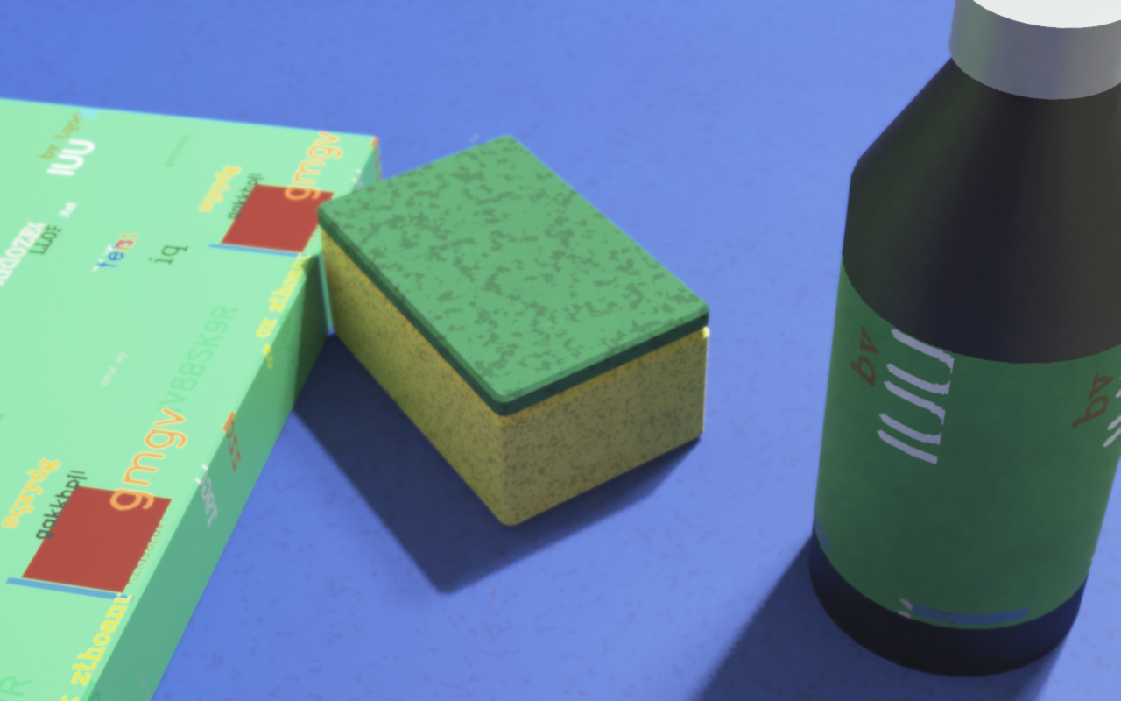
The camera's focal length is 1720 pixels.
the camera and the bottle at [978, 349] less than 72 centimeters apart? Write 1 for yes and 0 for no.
1
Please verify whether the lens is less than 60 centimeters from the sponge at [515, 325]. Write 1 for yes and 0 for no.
1
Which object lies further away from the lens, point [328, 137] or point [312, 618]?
point [328, 137]
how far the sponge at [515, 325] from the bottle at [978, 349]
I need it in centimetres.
about 11.4 centimeters
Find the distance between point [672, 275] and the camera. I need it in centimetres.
about 38.7 centimeters
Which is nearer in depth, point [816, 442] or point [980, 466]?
point [980, 466]
